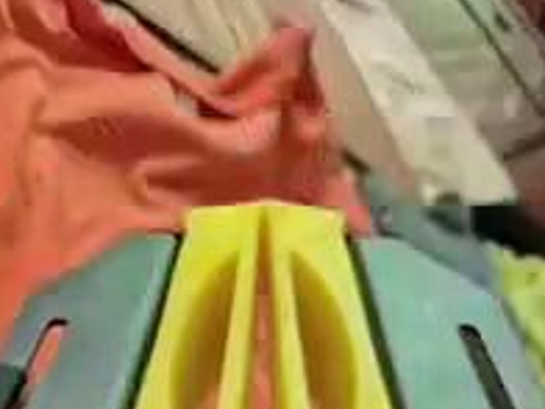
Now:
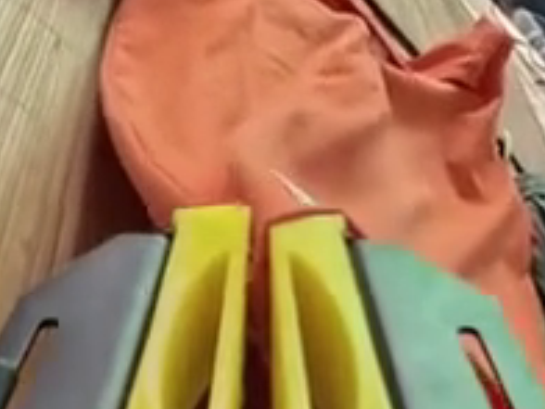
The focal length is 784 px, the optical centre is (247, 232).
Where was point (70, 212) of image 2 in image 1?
out of view
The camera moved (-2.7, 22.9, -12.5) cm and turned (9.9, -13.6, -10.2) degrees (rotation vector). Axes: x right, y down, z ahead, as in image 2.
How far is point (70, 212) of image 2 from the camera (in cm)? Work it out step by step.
Same point in image 1: out of view, so can't triangulate
Depth by eye: about 33.4 cm
